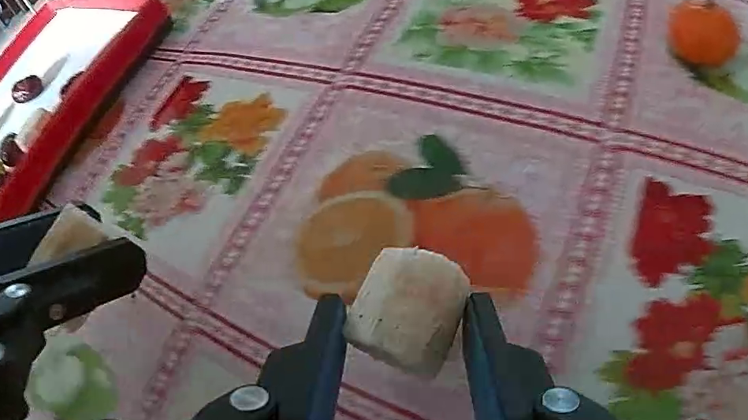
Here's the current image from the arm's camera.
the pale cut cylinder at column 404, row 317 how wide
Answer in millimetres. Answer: 25 mm.
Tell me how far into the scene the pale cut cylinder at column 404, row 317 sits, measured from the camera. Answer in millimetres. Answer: 108 mm.
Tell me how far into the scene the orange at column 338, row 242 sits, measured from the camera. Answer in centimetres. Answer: 18 cm.
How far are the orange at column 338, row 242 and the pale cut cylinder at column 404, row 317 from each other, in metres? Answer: 0.07 m.
